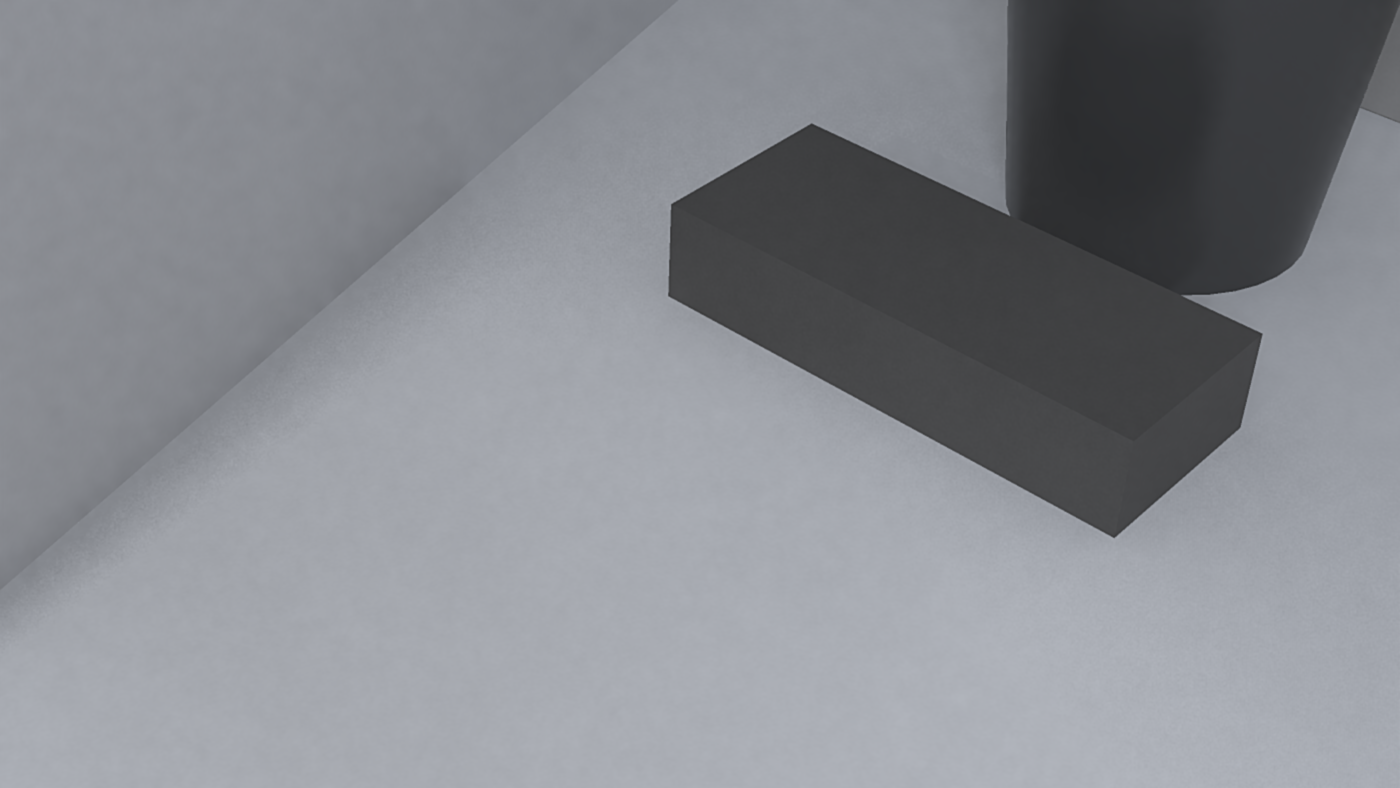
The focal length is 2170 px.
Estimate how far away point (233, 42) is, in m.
0.33
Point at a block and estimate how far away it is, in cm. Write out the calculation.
Location: (964, 323)
Edges: (681, 199), (1216, 448)
Size in pixels = √((1216 - 681)² + (448 - 199)²) = 590 px
Physical size ≈ 9.9 cm
Distance = focal length · physical size / size in pixels = 2170 · 9.9 / 590 = 36.4 cm
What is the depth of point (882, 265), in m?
0.36
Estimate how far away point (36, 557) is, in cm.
32.4
